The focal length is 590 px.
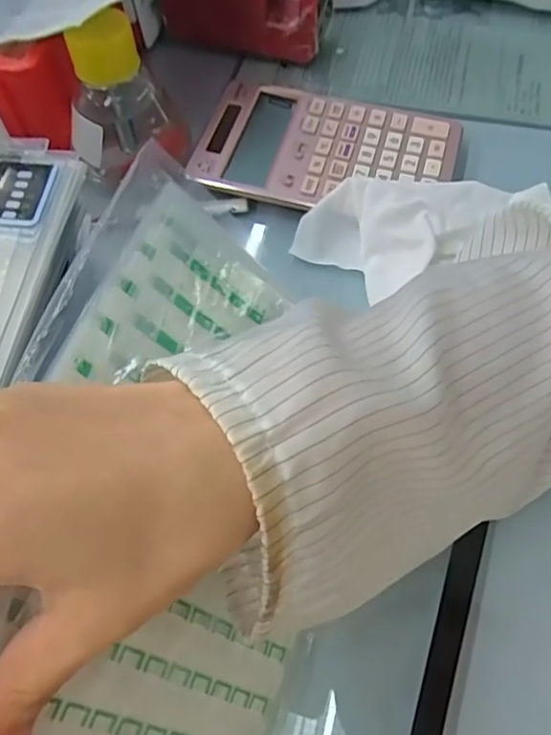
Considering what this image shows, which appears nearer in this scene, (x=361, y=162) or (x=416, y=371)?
(x=416, y=371)

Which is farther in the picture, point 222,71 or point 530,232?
point 222,71

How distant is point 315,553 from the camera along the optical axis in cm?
18.2

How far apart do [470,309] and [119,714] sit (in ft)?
0.640

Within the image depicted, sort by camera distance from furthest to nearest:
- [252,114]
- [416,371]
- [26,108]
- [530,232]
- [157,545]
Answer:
[252,114]
[26,108]
[530,232]
[416,371]
[157,545]

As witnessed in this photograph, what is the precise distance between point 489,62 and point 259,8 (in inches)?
7.57

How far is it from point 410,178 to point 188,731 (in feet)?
1.100

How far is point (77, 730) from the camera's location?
195 millimetres

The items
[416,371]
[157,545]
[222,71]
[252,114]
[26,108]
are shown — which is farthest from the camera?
[222,71]

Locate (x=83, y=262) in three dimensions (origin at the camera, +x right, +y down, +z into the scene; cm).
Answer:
(-7.6, -4.2, 23.4)

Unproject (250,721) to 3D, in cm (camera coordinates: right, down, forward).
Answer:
(-1.1, 14.9, 24.8)

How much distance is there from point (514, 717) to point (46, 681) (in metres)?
0.310

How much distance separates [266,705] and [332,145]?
33.9 centimetres

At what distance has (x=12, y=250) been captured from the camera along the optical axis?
10.03 inches

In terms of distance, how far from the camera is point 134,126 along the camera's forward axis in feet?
1.317

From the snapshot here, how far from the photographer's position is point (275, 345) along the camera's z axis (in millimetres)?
191

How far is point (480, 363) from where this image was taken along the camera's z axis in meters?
0.217

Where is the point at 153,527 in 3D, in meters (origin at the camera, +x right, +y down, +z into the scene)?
(-0.031, 0.041, 0.151)

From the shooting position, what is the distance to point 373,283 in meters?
0.366

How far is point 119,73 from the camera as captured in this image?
1.192 feet

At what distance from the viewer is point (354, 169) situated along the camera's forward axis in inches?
15.64

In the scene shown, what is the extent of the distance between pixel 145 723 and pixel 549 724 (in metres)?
0.260

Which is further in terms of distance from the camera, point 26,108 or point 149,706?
point 26,108
